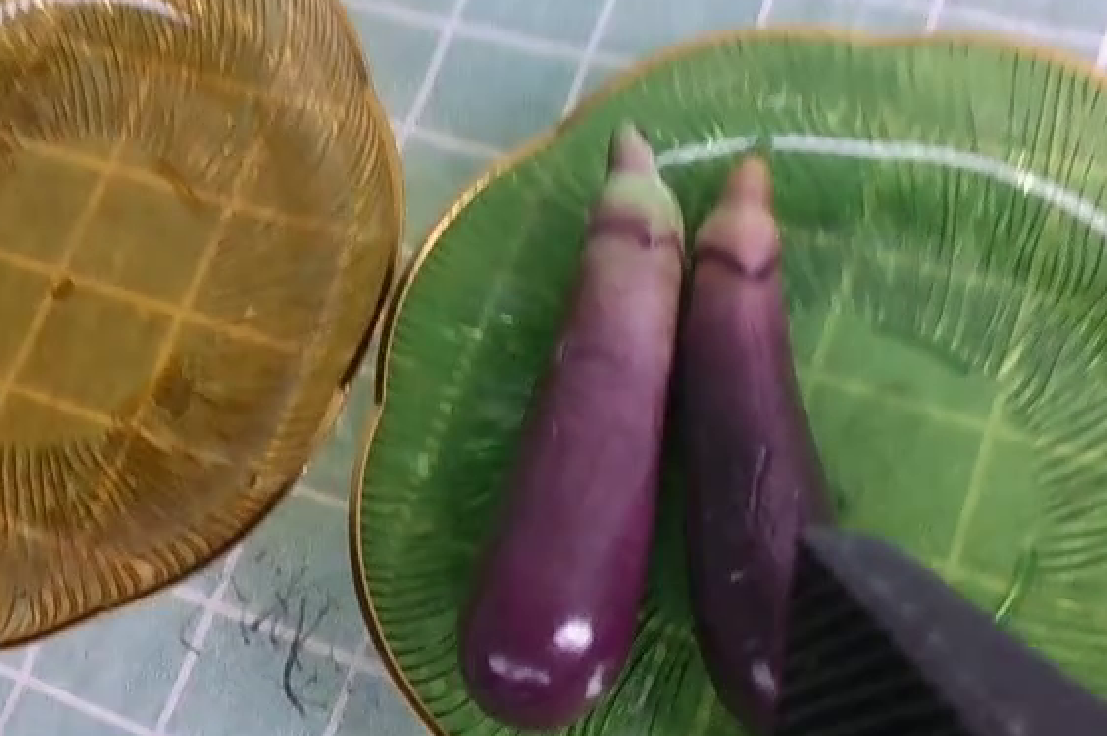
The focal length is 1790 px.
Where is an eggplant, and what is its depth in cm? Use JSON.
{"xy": [561, 570], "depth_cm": 45.7}
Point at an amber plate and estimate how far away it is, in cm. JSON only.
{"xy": [34, 234], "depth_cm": 59.9}
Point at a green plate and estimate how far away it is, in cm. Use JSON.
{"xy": [1090, 402], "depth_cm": 47.7}
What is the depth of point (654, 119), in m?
0.512
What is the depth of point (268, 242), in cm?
56.9
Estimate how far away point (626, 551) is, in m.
0.462
